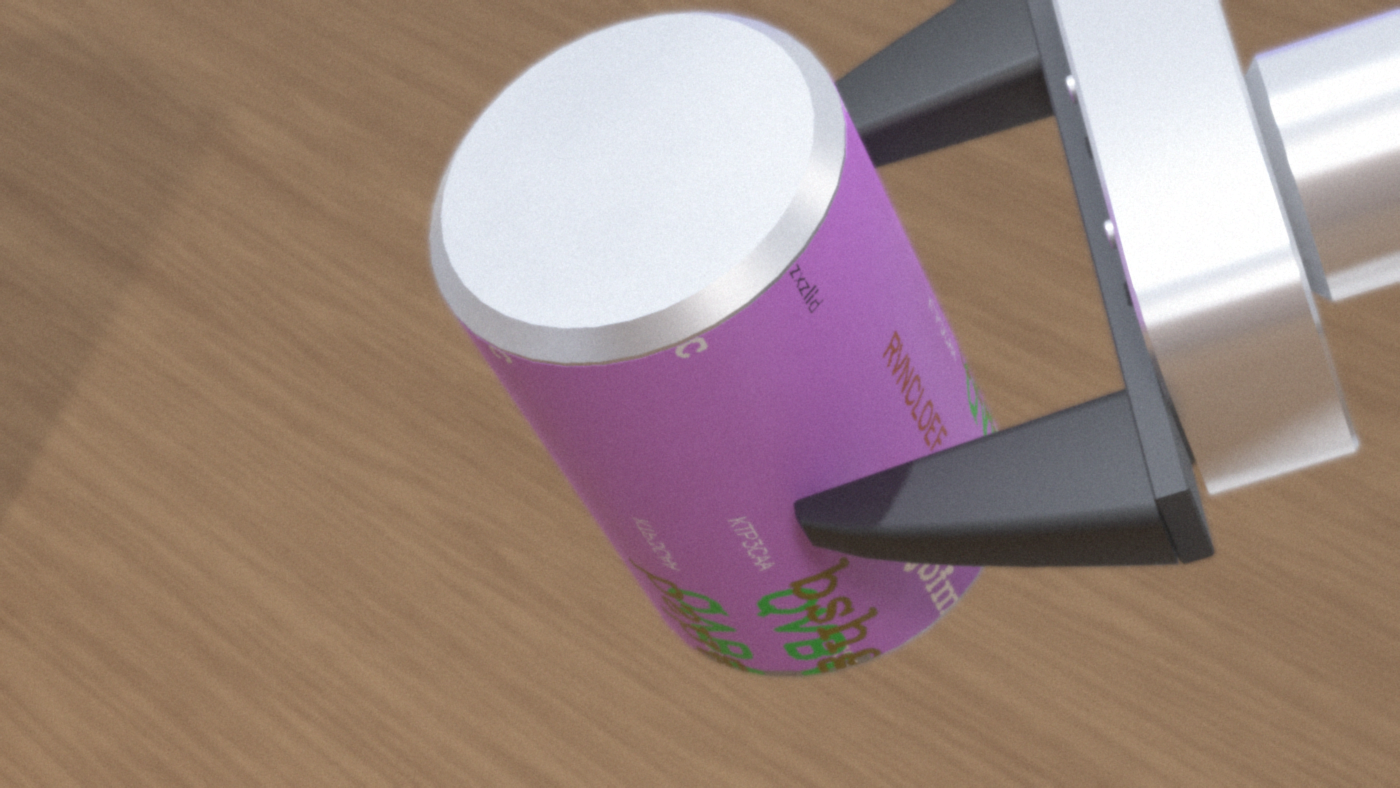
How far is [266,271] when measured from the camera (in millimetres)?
2893

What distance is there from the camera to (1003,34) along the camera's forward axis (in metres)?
0.548

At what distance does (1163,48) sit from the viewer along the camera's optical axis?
0.507m

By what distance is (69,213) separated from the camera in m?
2.980

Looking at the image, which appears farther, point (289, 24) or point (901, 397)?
point (289, 24)

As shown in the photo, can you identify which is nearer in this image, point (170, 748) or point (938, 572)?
point (938, 572)

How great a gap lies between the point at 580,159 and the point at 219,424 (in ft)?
7.082

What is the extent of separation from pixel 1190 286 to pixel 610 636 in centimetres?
189.9

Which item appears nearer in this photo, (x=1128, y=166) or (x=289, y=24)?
(x=1128, y=166)

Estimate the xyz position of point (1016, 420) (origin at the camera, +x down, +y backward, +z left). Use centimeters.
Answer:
(2.4, -272.2, -28.7)

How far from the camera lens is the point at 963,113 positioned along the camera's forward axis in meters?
0.548

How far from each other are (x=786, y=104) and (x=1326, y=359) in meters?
0.096

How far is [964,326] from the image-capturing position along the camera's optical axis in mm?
2885

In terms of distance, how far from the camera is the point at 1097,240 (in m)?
0.510

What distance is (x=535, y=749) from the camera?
2.216 metres

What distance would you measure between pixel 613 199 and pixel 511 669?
1.837 m

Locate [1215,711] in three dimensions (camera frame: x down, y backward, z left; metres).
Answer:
(0.246, -2.320, -0.399)
